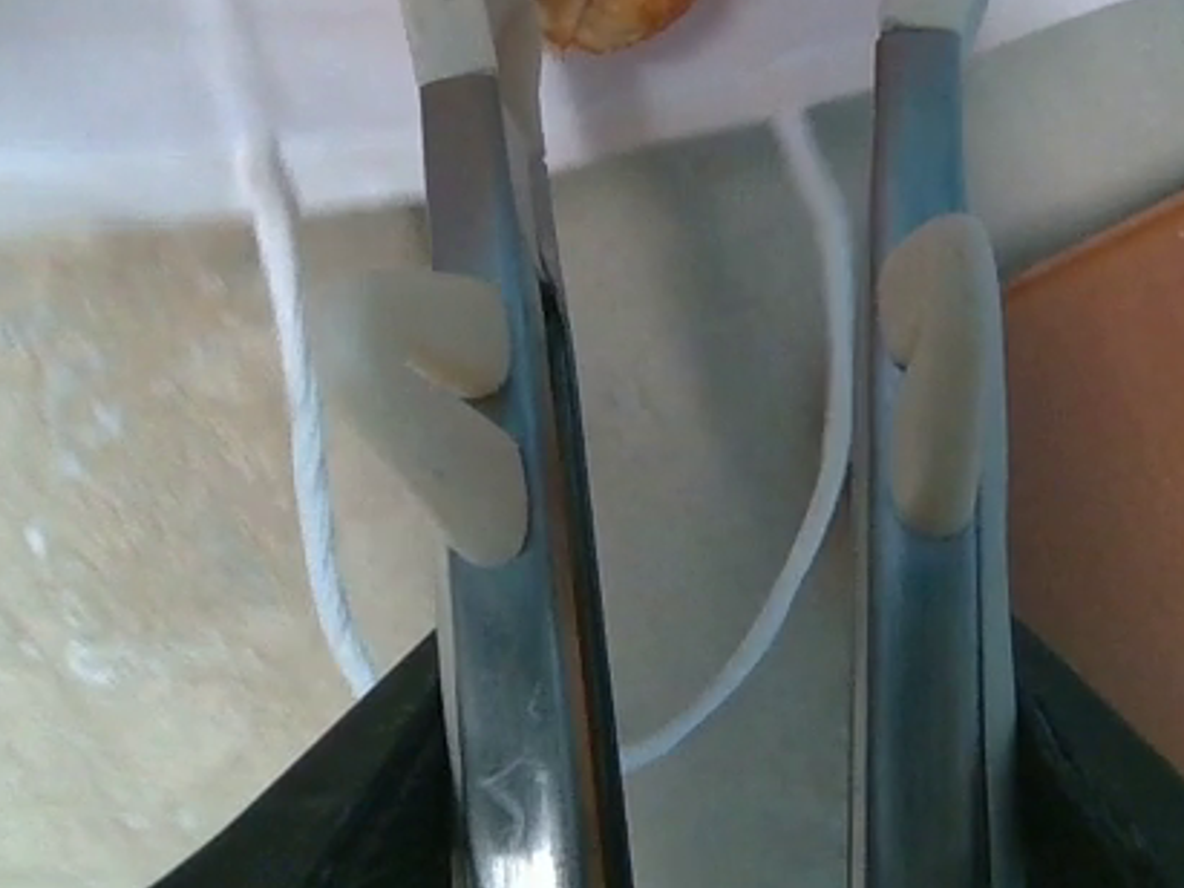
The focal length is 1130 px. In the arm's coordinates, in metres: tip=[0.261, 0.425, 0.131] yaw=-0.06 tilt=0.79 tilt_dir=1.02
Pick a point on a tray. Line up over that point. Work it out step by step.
Tray: at (1179, 560)
Where the gripper would land: (726, 672)
Gap right in the image ~ 0.173 m
Gap up in the image ~ 0.001 m
Image right, in the arm's axes = (cos(yaw), sin(yaw)) = (cos(-0.06), sin(-0.06)) = (0.998, -0.060)
Image up, in the arm's axes = (-sin(yaw), cos(yaw)) = (0.060, 0.998)
Move = gap right * image right + gap up * image up = 0.173 * (0.998, -0.060) + 0.001 * (0.060, 0.998) = (0.173, -0.009) m
Target = tip + move = (0.261, 0.425) + (0.173, -0.009) = (0.434, 0.416) m
Length of the move = sqrt(0.173**2 + (-0.009)**2) = 0.173 m
Lined up already (within 0.02 m)? 0.173 >= 0.02, so no
